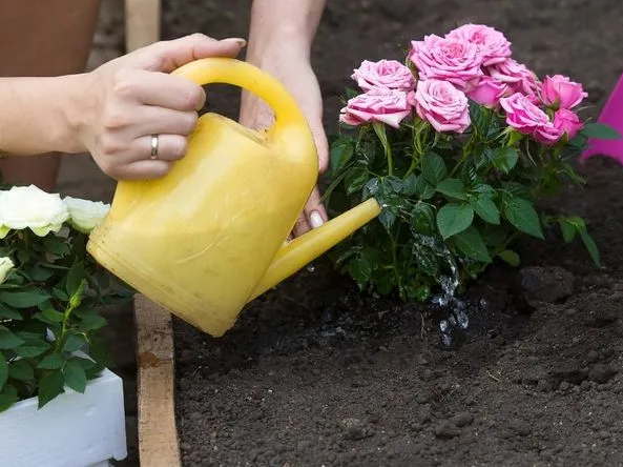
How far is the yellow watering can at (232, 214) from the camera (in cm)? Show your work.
Edge pixels: (103, 268), (300, 109)
Actual span ≈ 19.4 cm
Span in pixels = sqrt((300 - 103)^2 + (268 - 109)^2) = 253 px
Focal length ≈ 4170 px
Distance = focal length * actual span / span in pixels = 4170 * 19.4 / 253 = 319.8 cm
